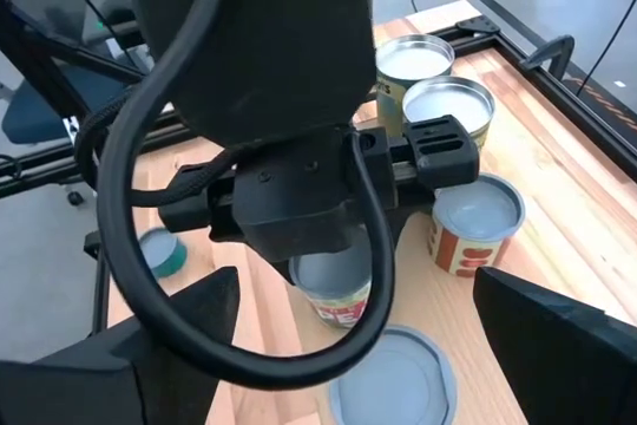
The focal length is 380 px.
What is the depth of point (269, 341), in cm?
44.8
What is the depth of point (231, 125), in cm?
10.7
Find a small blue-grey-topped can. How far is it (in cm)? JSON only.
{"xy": [162, 248], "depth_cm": 51.6}
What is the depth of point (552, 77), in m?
0.625
